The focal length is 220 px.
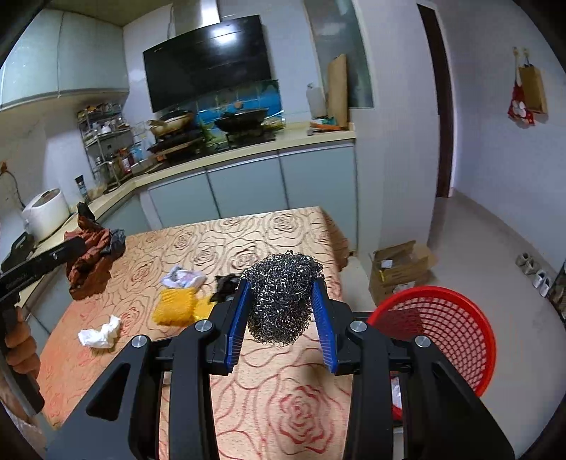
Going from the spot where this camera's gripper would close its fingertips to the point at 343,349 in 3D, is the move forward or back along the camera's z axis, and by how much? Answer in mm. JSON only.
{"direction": "back", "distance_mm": 63}

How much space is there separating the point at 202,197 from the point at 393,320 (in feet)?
3.348

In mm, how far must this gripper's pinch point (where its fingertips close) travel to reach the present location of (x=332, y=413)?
160

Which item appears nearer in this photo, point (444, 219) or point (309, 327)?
point (309, 327)

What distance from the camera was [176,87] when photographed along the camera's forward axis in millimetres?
1089

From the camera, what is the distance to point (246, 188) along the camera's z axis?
3.479 ft

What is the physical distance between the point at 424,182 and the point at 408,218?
0.632 feet

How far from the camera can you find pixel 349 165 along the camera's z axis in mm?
1034

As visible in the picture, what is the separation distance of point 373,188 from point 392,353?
3.173ft

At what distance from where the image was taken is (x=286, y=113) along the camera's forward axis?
1368 mm

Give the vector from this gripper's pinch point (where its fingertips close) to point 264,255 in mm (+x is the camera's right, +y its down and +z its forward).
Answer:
(-32, 7, 282)

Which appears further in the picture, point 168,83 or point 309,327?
point 168,83

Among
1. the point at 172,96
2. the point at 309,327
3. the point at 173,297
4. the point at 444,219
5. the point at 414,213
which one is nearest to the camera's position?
the point at 309,327

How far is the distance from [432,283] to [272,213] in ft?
3.486

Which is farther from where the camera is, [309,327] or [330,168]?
[330,168]

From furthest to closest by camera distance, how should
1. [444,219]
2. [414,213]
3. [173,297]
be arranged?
[444,219]
[414,213]
[173,297]

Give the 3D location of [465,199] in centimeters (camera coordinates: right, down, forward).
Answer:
(185.8, -33.1, 159.7)

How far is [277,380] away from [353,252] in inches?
48.55

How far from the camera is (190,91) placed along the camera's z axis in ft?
3.693

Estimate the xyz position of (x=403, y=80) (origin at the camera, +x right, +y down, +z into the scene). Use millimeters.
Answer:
(470, -582, 585)

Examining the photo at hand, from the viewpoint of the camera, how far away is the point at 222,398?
190mm

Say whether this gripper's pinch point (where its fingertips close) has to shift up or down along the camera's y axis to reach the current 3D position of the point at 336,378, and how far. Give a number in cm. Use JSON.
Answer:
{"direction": "down", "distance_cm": 12.4}

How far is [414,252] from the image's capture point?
0.955m

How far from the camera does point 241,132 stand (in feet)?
3.800

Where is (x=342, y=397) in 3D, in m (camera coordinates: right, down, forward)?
(0.065, 0.173, 0.174)

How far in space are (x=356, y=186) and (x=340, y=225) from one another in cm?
24.8

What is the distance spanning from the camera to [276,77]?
4.010ft
